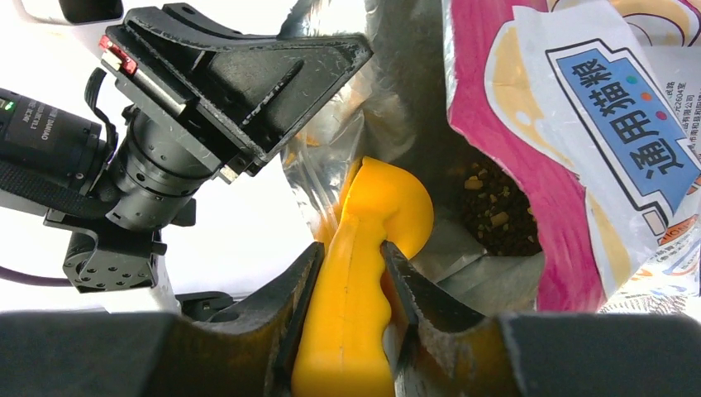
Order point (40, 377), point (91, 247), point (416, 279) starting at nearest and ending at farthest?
point (40, 377) < point (416, 279) < point (91, 247)

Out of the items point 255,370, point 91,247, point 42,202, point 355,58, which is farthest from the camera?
point 91,247

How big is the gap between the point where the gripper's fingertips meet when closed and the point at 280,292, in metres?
0.06

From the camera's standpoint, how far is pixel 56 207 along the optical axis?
21.7 cm

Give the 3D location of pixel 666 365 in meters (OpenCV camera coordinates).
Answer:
(0.027, 0.014, 0.030)

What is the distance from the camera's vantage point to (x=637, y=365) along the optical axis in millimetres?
30

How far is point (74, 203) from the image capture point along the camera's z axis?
22.3 cm

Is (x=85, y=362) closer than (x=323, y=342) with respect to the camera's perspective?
Yes

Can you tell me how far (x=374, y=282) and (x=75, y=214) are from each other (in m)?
0.22

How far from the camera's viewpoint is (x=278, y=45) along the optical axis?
18.3cm

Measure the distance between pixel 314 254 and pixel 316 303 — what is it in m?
0.03

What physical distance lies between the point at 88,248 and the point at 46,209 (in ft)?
0.14

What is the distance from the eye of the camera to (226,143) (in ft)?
0.67

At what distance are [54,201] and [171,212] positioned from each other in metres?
0.07

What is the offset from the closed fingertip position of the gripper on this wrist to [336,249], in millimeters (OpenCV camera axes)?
(-5, -2, -22)

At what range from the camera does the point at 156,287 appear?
1.069 feet

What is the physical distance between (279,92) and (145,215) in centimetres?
13.7

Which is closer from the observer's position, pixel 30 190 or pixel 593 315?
pixel 593 315

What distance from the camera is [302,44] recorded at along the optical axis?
18.1 centimetres

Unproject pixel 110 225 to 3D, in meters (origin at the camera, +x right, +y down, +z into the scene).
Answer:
(-0.176, 0.016, 0.256)

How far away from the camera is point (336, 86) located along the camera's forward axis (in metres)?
0.19

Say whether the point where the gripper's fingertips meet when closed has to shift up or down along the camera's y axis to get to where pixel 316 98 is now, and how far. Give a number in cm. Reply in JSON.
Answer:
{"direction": "up", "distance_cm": 7.5}

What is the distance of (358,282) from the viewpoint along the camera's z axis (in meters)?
0.10

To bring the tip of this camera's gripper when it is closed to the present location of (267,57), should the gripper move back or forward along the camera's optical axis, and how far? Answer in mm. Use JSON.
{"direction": "forward", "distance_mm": 37}

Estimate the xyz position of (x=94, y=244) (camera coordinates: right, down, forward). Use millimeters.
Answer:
(-187, 30, 256)

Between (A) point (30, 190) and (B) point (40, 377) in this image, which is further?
(A) point (30, 190)

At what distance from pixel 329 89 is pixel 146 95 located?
0.308ft
